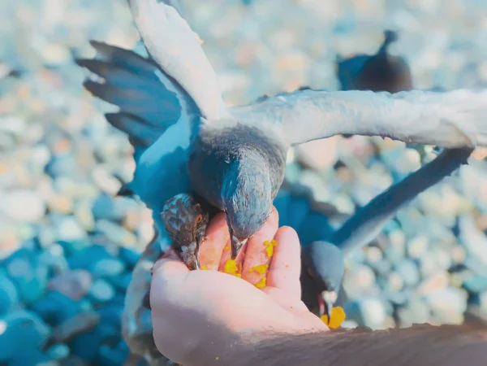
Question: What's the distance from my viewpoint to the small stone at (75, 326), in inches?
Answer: Somewhere near 44.0 in.

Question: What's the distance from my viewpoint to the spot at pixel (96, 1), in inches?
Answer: Somewhere near 54.6 in.

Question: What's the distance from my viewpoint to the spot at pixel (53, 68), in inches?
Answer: Somewhere near 52.4 in.

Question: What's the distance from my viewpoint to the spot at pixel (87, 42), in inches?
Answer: Somewhere near 52.8 in.

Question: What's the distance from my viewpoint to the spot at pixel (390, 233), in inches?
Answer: Somewhere near 51.8 in.

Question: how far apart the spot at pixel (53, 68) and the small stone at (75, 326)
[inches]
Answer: ~18.3 in

